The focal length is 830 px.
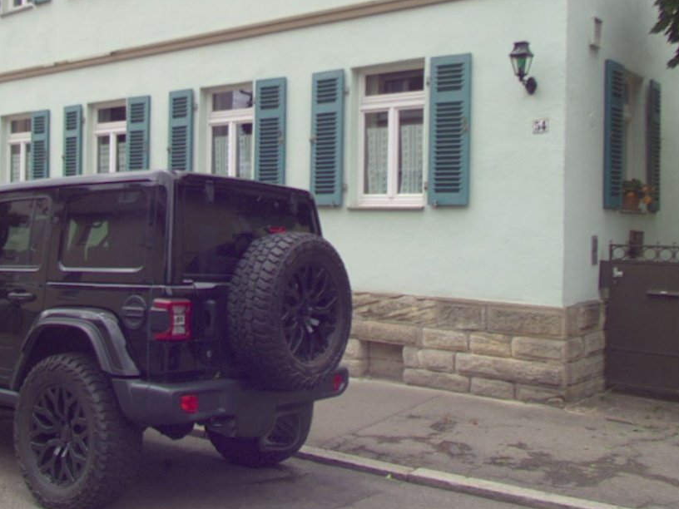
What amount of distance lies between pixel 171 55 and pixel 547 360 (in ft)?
18.8

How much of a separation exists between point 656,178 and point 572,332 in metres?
2.84

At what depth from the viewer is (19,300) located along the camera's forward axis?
481 centimetres

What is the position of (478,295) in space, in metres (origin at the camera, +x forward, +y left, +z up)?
(7.97, -1.24, -0.36)

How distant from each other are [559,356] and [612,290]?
120cm

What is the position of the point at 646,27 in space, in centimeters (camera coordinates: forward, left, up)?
(938, -322, 238)

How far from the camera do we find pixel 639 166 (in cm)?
939

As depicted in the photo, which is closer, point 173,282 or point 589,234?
point 173,282

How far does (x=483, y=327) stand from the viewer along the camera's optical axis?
26.1ft

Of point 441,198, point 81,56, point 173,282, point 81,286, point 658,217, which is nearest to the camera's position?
point 173,282

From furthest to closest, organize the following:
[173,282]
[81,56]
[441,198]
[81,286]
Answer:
[81,56] > [441,198] > [81,286] > [173,282]

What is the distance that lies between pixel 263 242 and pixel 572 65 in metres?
4.06

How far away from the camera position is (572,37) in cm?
753

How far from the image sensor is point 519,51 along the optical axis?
7.70 metres

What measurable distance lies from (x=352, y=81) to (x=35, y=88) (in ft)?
18.3

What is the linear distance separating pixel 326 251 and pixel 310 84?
458cm

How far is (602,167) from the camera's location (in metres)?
8.24

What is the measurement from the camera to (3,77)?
39.8 feet

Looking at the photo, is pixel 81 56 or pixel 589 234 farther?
pixel 81 56

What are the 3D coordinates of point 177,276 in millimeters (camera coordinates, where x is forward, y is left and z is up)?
(4317, 856, -112)

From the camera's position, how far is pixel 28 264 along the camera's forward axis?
16.1 feet

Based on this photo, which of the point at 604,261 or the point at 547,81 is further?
the point at 604,261

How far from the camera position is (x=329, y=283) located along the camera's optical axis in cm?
480
